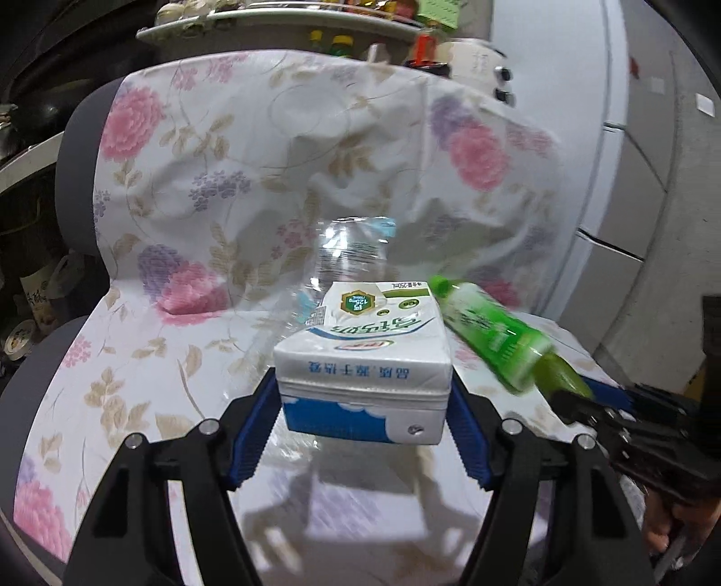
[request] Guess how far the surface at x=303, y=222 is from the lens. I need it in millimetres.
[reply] 320 millimetres or so.
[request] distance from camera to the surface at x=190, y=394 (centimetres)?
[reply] I'd say 21.0 centimetres.
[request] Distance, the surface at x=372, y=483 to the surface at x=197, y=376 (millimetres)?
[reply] Just about 186 millimetres.
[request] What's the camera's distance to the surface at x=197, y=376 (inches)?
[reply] Estimated at 9.0 inches.
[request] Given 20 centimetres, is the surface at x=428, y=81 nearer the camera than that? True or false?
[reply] false
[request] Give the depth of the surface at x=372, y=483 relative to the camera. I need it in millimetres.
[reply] 167 millimetres, roughly.
